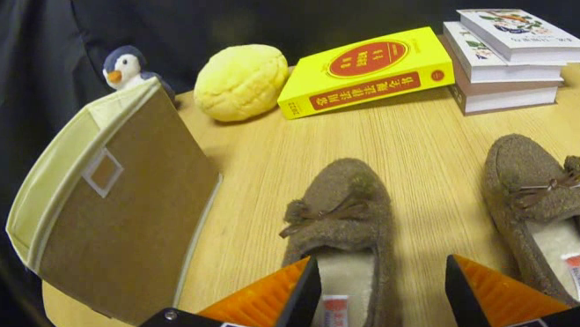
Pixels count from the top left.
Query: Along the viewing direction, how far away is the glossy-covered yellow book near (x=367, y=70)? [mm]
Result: 393 millimetres.
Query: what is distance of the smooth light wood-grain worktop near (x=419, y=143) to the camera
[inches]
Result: 12.9 inches.
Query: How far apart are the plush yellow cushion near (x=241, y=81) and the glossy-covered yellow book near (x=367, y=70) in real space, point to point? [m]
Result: 0.195 metres.
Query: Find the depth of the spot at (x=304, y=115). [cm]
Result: 44.6 centimetres.
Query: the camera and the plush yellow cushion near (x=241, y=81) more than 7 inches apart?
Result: Yes.
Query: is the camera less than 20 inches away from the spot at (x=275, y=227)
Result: Yes.
